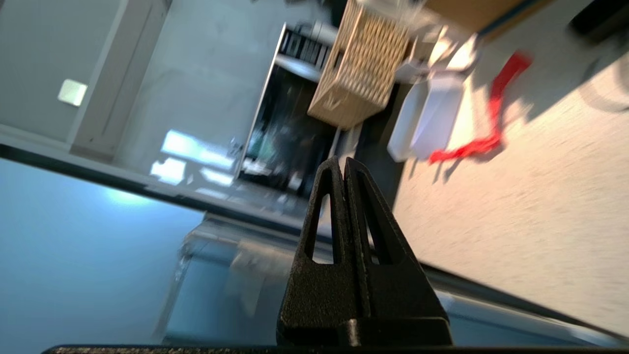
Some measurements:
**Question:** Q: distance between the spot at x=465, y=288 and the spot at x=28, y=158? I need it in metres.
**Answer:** 0.799m

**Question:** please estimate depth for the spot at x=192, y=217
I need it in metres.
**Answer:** 0.709m

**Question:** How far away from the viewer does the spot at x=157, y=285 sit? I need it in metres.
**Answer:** 0.672m

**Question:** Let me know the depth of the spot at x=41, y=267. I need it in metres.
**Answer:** 0.615m

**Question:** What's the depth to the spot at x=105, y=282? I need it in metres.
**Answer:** 0.645m

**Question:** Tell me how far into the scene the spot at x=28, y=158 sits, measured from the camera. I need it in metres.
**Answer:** 0.613m

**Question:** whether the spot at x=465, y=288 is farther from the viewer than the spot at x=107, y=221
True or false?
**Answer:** false

